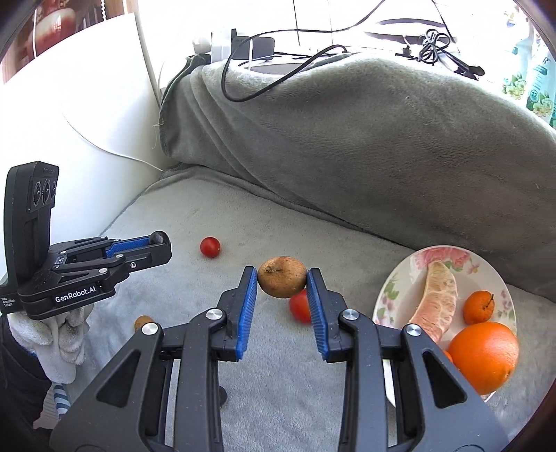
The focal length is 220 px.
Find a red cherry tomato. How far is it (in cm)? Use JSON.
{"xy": [209, 243], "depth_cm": 24.8}
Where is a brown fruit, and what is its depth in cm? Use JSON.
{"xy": [282, 276], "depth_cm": 11.6}
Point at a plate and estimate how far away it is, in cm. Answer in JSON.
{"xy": [400, 295], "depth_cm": 16.6}
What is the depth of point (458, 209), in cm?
15.8
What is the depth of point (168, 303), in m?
0.213
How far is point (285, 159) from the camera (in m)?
0.240
